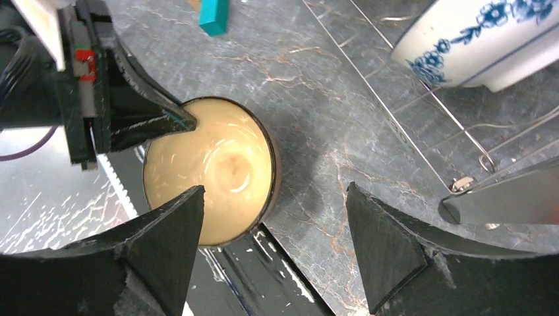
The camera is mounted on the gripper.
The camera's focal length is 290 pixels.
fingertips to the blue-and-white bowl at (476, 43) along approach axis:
0.05 meters
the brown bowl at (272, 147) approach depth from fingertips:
0.07 meters
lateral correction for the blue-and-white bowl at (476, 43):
right
